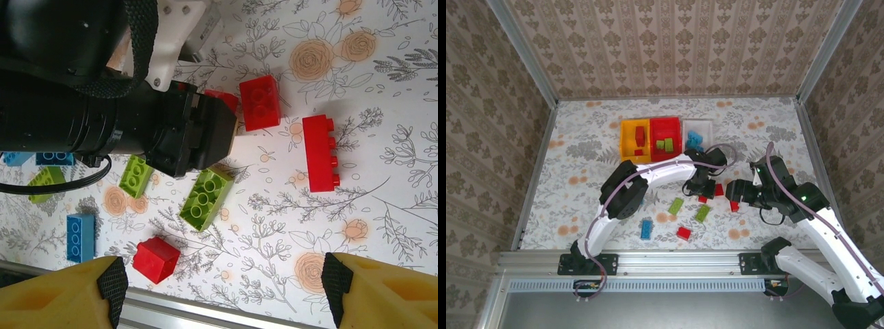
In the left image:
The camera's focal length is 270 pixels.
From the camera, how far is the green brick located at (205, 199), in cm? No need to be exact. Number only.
29

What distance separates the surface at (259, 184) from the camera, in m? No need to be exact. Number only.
0.28

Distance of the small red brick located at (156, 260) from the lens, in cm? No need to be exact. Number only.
29

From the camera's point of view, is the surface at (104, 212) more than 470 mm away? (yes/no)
No

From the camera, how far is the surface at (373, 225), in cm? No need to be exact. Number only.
23

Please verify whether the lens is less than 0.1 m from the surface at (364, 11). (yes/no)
No

